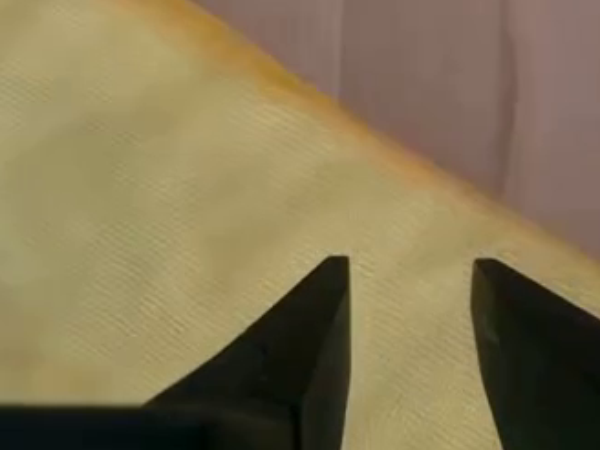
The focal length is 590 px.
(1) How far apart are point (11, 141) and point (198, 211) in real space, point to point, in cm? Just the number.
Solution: 6.6
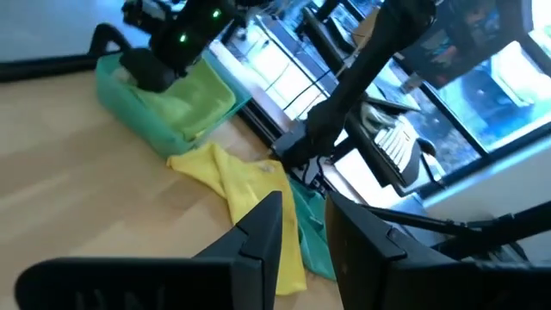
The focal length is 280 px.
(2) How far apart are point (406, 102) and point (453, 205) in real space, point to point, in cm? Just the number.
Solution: 234.0
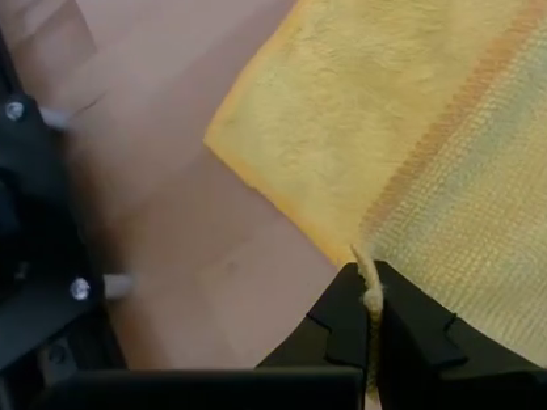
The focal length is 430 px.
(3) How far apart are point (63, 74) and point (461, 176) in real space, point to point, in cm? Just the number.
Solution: 23.9
